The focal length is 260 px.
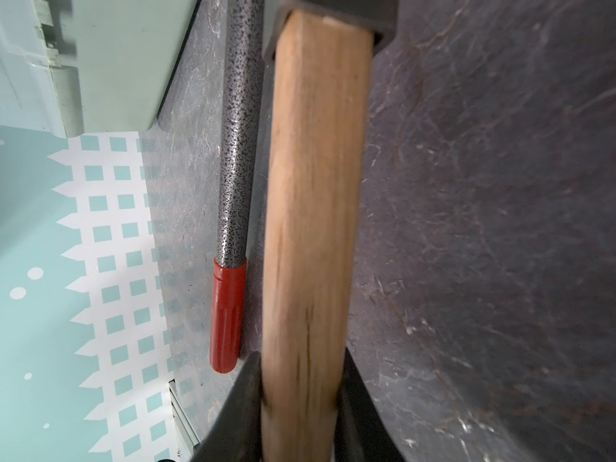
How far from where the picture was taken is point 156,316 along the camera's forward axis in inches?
22.69

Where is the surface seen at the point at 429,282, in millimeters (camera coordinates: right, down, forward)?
(45, 18, 100)

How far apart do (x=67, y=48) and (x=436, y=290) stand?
0.316m

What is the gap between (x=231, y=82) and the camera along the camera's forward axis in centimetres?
14.0

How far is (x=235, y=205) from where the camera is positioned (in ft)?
0.555

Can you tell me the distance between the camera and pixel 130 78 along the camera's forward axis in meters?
0.264

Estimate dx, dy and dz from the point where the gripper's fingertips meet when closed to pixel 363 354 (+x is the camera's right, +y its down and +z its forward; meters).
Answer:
(0.031, 0.008, 0.034)

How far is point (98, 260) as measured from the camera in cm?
51.4

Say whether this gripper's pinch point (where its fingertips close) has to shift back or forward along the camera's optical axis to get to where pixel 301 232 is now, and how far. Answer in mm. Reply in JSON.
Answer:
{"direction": "back", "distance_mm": 35}

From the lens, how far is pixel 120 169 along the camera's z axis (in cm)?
54.9

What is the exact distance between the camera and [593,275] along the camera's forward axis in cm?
6.9

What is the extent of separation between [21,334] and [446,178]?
68.2cm

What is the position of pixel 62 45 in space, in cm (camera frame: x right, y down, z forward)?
(-20.3, -14.3, 19.9)

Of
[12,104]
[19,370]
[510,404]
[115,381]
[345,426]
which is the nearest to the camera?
[345,426]

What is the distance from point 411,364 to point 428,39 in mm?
114

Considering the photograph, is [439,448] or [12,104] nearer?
[439,448]

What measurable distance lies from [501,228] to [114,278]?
0.657 metres

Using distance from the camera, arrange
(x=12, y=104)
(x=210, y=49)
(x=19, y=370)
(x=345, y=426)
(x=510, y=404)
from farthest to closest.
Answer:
(x=19, y=370)
(x=12, y=104)
(x=210, y=49)
(x=510, y=404)
(x=345, y=426)

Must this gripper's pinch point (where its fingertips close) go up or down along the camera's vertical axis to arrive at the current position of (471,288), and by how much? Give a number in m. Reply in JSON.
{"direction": "up", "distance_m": 0.030}

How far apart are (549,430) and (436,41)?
4.56 inches

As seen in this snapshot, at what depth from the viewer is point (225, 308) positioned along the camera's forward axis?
0.204 metres

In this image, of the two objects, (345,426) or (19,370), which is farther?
(19,370)

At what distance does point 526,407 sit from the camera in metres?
0.084

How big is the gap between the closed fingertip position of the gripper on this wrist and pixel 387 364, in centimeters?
4.7

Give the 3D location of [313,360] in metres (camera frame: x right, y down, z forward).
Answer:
(0.001, 0.031, 0.068)

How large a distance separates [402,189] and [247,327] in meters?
0.183

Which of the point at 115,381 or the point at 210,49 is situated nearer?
the point at 210,49
